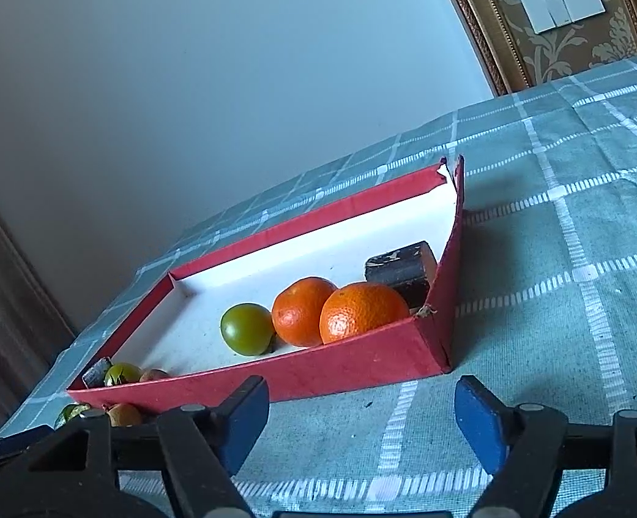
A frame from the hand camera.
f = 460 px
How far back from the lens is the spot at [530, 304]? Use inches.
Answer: 8.1 inches.
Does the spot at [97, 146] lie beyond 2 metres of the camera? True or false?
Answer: False.
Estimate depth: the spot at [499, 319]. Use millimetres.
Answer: 208 millimetres.
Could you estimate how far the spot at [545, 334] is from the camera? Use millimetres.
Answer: 182 millimetres.
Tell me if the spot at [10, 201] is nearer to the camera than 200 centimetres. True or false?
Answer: True.
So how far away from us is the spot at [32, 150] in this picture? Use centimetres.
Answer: 98.9 centimetres.
